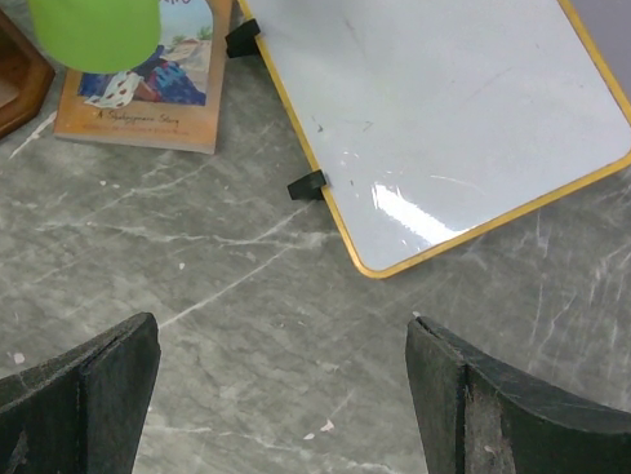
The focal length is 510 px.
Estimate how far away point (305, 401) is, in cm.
38.1
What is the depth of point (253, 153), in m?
0.431
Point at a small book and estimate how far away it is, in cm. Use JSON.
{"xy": [160, 105], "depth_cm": 42.1}
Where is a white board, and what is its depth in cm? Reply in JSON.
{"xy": [453, 105], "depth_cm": 36.9}
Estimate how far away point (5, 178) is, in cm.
39.2
